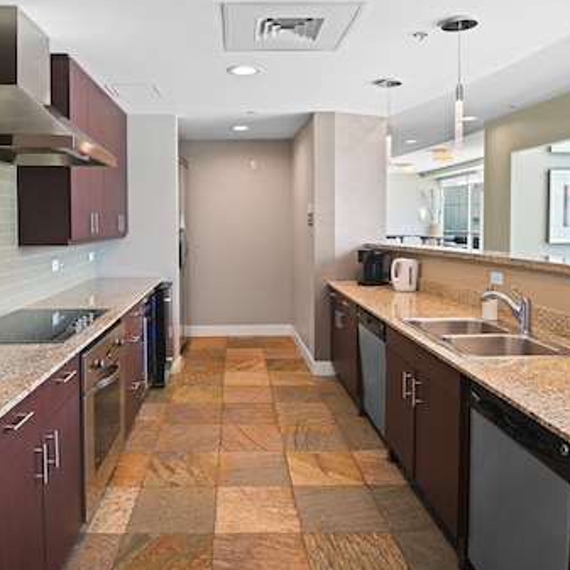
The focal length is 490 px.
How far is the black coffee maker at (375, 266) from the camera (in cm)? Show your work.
Endpoints: (373, 247), (373, 286)
Real span: about 32.8 cm
Apparent span = 286 - 247 = 39 px
Distance = focal length * real span / apparent span = 490 * 32.8 / 39 = 412.1 cm
